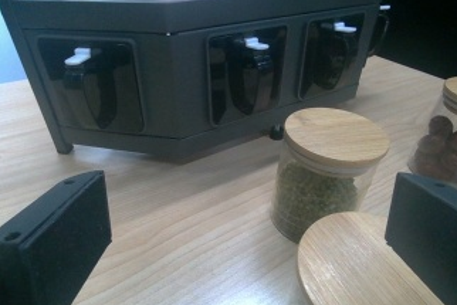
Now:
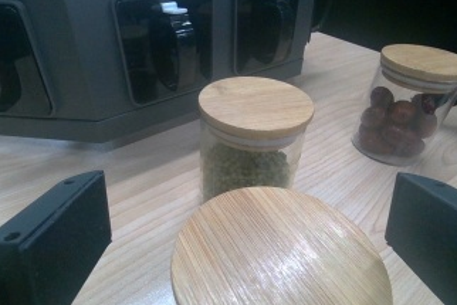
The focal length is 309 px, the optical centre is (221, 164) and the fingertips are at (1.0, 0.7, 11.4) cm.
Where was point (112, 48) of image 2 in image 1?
[201, 78]
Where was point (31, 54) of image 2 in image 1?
[135, 81]
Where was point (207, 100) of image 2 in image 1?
[293, 129]
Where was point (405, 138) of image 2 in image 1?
out of view
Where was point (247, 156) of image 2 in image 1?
[319, 179]
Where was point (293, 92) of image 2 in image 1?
[367, 125]
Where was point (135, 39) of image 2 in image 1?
[220, 69]
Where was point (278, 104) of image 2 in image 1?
[356, 135]
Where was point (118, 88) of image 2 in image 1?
[200, 111]
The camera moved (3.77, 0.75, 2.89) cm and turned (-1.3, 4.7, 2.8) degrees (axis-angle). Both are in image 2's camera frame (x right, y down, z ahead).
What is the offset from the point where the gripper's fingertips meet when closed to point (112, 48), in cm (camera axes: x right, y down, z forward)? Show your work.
Same point in image 1: (201, 78)
Lens distortion: small
Corrected for the turn = (201, 78) rotated by (1.3, -4.7, -2.8) degrees = (171, 71)
Disparity in x = 171 − 112 = 59 px
Pixels from centre = 171 − 221 = -50 px
Depth = (focal length × move right − pixels from centre × move ahead) ÷ disparity = (309 × 3.77 − (-50) × 2.89) ÷ 59 = (1164.93 − (-144.5)) ÷ 59 = 1309.43 ÷ 59 = 22.2 cm
Right of the camera = (x − centre x) × depth ÷ focal length = (112 − 221) × 22.2 ÷ 309 = -7.8 cm
Down from the camera = (y − centre y) × depth ÷ focal length = (48 − 164) × 22.2 ÷ 309 = -8.3 cm
From the fingertips = (right, down, depth) − fingertips = (-7.8, -8.3, 22.2) − (1.0, 0.7, 11.4) = (-8.8, -9.0, 10.8) cm
Would closing now pinch that exact spot? no
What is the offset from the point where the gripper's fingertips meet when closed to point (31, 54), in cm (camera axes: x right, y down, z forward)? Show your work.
Same point in image 1: (135, 81)
Lens distortion: small
Corrected for the turn = (135, 81) rotated by (1.3, -4.7, -2.8) degrees = (102, 76)
Disparity in x = 102 − 31 = 71 px
Pixels from centre = 102 − 221 = -119 px
Depth = (focal length × move right − pixels from centre × move ahead) ÷ disparity = (309 × 3.77 − (-119) × 2.89) ÷ 71 = (1164.93 − (-343.91)) ÷ 71 = 1508.84 ÷ 71 = 21.3 cm
Right of the camera ≈ -13.2 cm
Down from the camera ≈ -7.7 cm
From the fingertips = (right, down, depth) − fingertips = (-13.2, -7.7, 21.3) − (1.0, 0.7, 11.4) = (-14.2, -8.4, 9.9) cm
Would closing now pinch that exact spot? no
